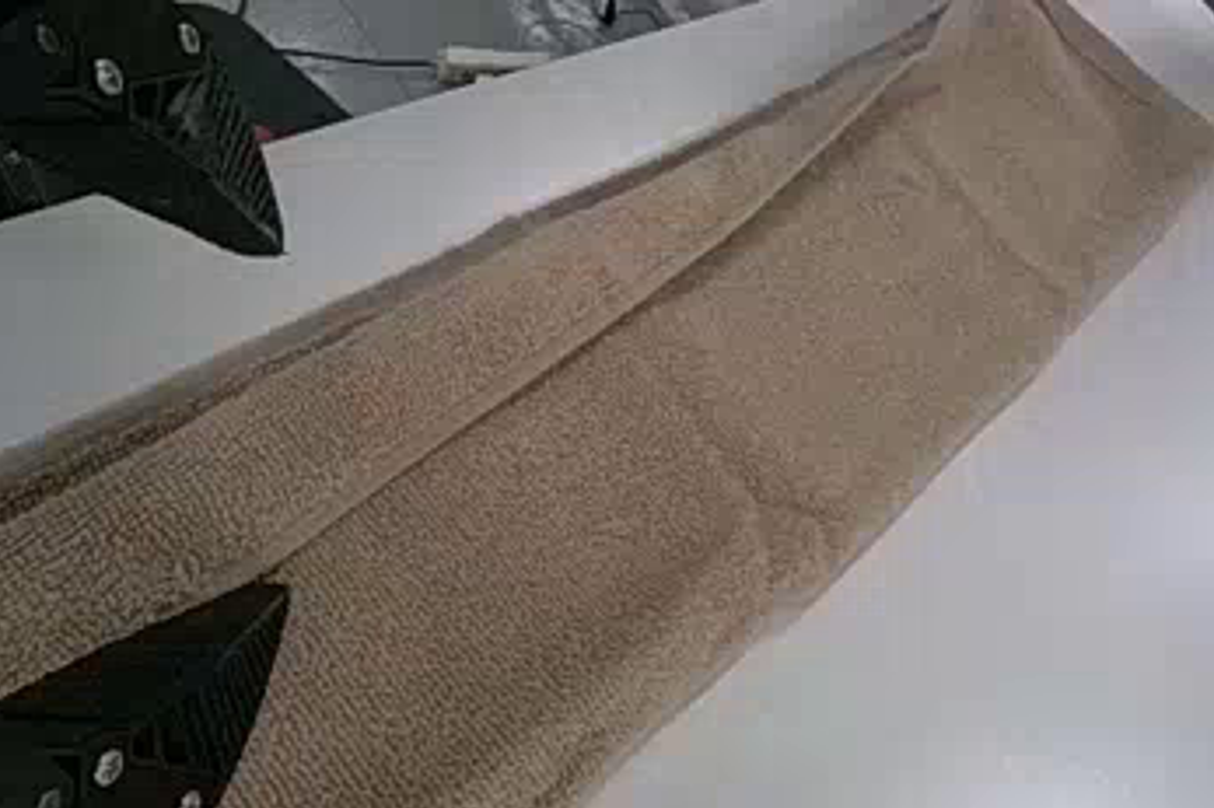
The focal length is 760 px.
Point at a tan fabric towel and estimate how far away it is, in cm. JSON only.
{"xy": [561, 459], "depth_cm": 22.2}
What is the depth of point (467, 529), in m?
0.205
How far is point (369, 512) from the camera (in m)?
0.199
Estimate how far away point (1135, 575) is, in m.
0.290
